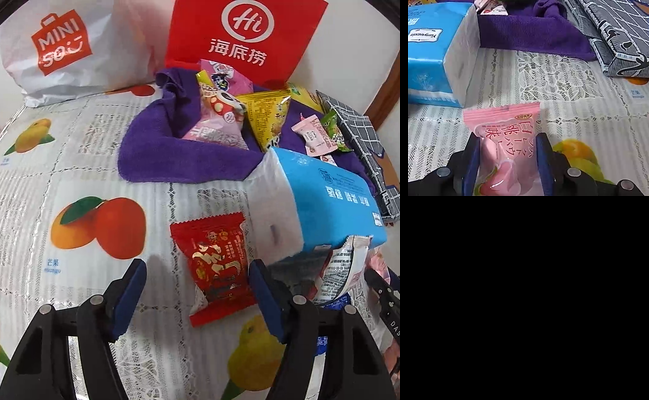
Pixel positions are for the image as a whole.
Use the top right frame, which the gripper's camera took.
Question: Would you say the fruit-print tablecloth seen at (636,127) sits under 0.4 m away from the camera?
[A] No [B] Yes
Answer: [B] Yes

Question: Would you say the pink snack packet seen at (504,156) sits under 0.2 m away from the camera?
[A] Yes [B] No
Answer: [A] Yes

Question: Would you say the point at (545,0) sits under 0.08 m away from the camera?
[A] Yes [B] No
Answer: [B] No

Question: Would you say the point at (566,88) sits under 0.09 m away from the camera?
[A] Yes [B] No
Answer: [B] No

